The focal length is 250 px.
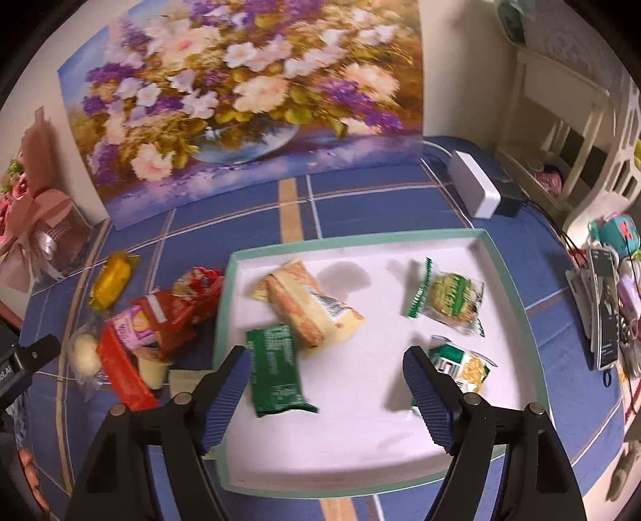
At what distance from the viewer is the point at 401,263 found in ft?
0.85

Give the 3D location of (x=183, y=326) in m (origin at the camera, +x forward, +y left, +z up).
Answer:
(0.199, 0.131, -0.041)

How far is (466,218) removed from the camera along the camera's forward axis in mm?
291

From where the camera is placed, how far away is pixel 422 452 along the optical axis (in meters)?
0.16

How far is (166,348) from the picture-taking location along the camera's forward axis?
0.641ft

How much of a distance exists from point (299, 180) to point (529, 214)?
1.274 ft

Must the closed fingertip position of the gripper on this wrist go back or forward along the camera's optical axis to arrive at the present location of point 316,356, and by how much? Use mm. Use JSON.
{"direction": "forward", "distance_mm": 85}

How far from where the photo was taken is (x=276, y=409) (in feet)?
0.56

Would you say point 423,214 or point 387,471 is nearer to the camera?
point 387,471

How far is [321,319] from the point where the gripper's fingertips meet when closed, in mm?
62

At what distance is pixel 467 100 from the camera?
0.34 meters

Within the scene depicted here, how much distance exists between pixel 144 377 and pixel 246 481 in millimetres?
143

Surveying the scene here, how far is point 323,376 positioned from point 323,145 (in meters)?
0.31

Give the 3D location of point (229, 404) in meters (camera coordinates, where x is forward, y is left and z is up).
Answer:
(0.080, 0.036, -0.047)

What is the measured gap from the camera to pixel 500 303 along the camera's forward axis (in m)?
0.22

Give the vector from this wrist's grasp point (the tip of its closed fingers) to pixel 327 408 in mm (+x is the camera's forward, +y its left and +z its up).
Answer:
(60, -1, -70)

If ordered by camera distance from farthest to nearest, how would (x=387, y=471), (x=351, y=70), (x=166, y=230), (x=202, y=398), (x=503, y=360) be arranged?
(x=166, y=230) → (x=351, y=70) → (x=503, y=360) → (x=387, y=471) → (x=202, y=398)

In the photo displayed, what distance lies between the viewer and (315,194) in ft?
1.10

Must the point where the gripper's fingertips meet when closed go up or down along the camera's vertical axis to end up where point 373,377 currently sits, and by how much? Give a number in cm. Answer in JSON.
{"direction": "down", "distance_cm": 4.7}

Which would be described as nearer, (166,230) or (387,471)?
(387,471)

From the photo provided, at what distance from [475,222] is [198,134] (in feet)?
1.37

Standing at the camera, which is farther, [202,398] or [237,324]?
[237,324]

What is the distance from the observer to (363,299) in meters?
0.24

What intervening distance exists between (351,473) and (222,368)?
0.507ft

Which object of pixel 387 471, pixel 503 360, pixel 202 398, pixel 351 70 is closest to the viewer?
pixel 202 398

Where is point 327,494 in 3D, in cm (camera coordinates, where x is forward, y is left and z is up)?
(13.3, -0.2, -15.8)

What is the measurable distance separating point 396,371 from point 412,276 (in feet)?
0.34
